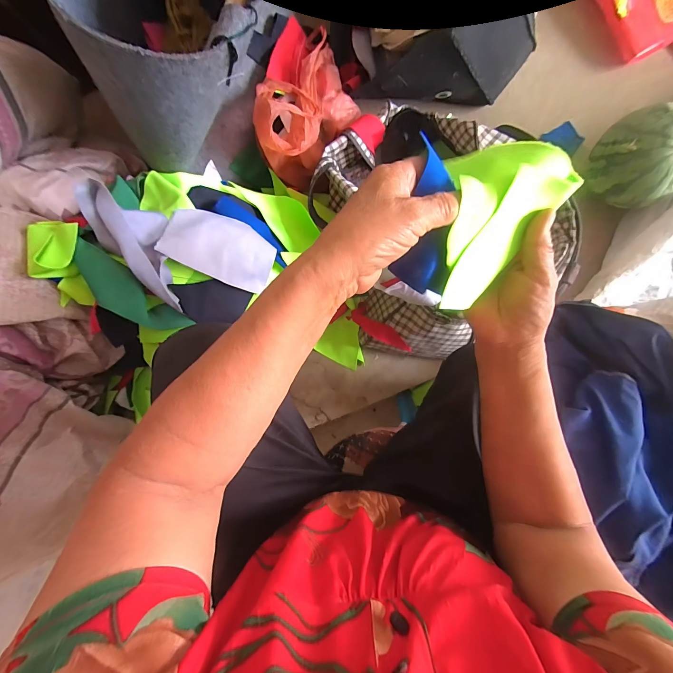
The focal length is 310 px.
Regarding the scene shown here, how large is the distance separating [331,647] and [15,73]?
2.528ft

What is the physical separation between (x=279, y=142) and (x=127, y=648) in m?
0.60

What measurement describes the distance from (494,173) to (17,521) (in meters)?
0.67

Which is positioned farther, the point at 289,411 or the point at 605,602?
the point at 289,411

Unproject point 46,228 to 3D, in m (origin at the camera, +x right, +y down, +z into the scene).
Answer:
(-0.403, -0.150, 0.426)

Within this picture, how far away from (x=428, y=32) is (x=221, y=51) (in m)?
0.38

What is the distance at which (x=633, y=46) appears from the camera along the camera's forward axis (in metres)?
0.65

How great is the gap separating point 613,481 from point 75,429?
31.30 inches

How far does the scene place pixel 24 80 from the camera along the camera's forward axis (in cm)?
45.4

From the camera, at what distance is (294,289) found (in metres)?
0.20

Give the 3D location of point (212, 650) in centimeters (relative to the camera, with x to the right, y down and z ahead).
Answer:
(-6.6, 16.7, 16.3)

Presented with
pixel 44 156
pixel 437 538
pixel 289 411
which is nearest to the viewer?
pixel 437 538

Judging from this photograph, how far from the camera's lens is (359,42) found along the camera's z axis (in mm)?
586

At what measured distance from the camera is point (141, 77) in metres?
0.34

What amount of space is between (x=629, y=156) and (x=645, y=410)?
46.2 centimetres

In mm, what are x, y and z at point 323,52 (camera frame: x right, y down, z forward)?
(-23, -518, 560)

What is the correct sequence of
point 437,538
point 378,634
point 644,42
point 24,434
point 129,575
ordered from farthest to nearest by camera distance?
point 644,42, point 24,434, point 437,538, point 378,634, point 129,575

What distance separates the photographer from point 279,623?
6.86 inches

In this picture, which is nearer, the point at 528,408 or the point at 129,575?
the point at 129,575

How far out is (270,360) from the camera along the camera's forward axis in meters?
0.21

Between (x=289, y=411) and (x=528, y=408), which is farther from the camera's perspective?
(x=289, y=411)

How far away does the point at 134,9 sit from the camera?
54.2cm

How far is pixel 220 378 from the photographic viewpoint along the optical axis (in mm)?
203
